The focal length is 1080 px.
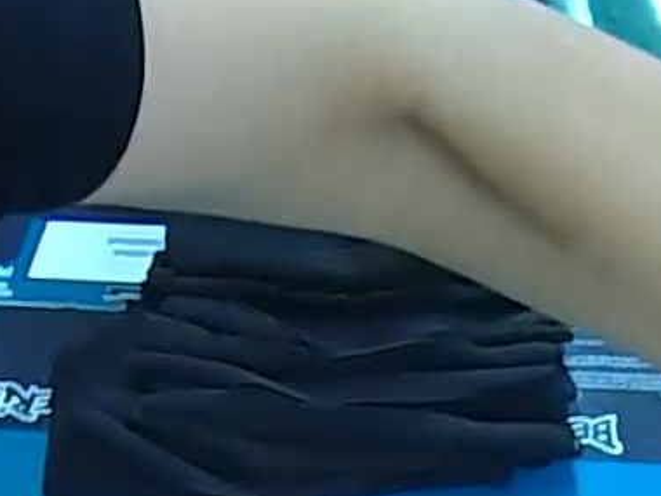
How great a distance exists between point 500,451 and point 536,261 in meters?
0.17

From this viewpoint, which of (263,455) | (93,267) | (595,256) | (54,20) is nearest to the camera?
(54,20)

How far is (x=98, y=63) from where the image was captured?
207 millimetres

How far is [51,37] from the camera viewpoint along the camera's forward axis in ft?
0.67

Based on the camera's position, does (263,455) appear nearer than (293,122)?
No

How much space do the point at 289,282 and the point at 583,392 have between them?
13.5 cm

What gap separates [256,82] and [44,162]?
58 mm

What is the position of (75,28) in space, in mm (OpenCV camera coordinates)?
(-49, -42, 205)

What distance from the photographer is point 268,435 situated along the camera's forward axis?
41.3 centimetres

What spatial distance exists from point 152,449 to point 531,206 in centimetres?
21.3

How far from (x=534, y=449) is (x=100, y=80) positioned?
0.27 metres

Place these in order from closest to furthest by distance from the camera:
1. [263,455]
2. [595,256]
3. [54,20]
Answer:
[54,20] → [595,256] → [263,455]

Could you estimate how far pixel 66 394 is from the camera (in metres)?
0.43

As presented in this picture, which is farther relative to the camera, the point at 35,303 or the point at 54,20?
the point at 35,303

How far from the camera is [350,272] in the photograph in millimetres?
450

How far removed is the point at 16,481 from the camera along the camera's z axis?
42.7 cm

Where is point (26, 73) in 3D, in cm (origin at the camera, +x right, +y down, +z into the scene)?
(-5.8, -3.3, 20.3)

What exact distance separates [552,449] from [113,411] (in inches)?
6.74

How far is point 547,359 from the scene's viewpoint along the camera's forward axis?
0.43 metres

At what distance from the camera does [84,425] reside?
0.42 metres

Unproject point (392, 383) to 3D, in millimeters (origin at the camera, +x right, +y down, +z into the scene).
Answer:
(24, 53, 425)

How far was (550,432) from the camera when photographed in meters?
0.43

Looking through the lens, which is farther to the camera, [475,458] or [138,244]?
[138,244]
